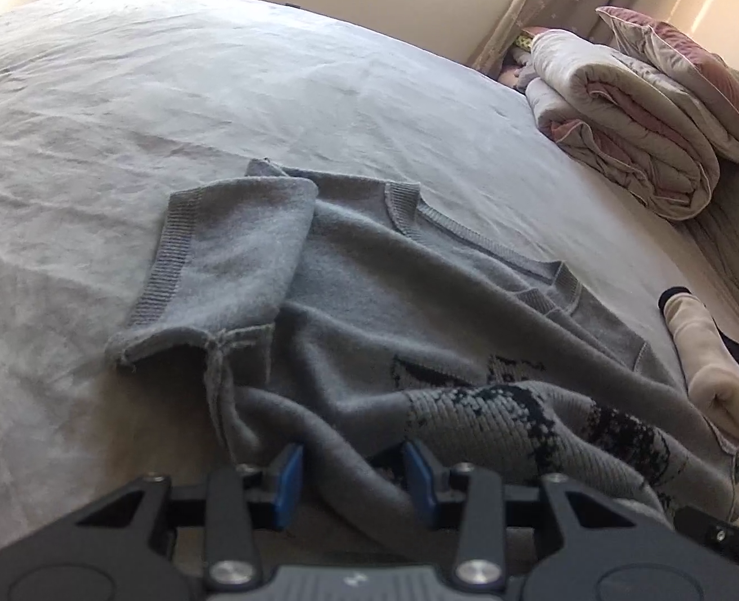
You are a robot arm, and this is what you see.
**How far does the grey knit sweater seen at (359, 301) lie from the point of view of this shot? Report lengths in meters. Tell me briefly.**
Its depth is about 0.249 m.

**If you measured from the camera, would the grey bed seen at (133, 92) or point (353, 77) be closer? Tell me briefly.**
The grey bed seen at (133, 92) is closest.

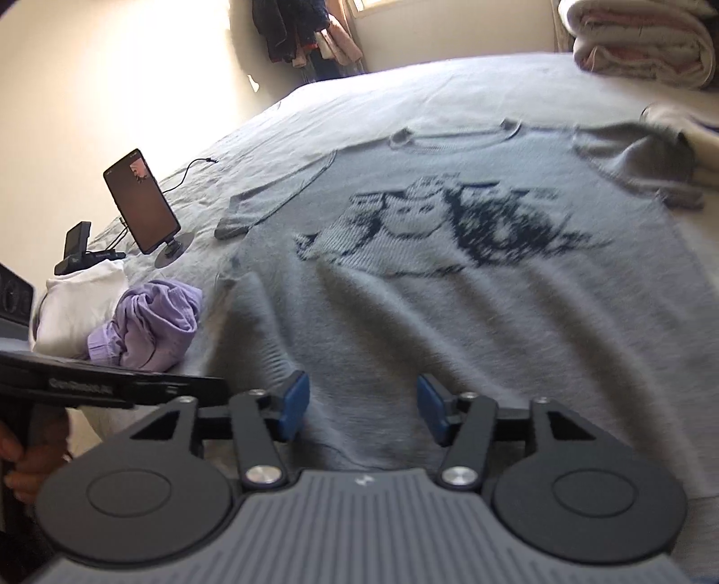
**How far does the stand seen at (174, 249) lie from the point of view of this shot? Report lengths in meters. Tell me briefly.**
Its depth is about 0.495 m.

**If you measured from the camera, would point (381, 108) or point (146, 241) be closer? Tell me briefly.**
Point (146, 241) is closest.

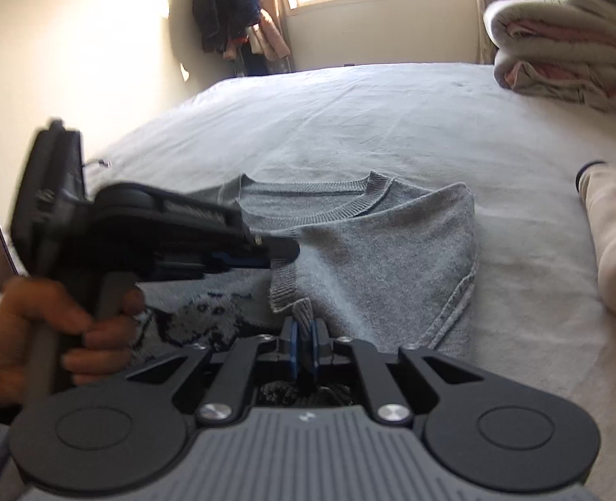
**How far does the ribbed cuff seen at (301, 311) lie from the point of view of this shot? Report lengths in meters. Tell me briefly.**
Its depth is about 0.153 m.

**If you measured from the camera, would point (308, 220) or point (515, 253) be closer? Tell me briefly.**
Point (515, 253) is closest.

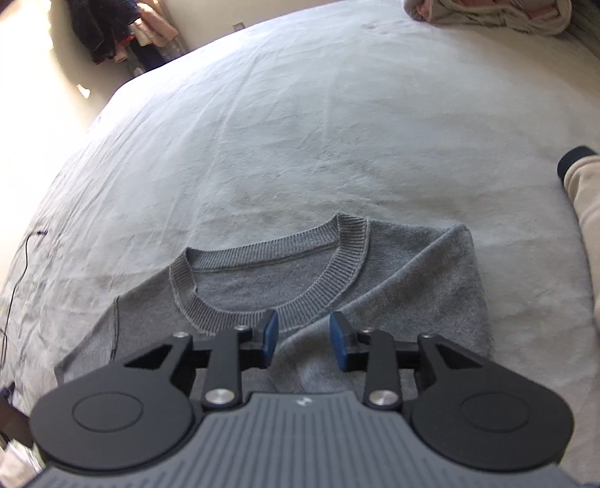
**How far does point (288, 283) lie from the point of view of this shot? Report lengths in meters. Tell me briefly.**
Its depth is about 0.240 m.

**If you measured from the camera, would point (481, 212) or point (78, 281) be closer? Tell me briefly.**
Point (481, 212) is closest.

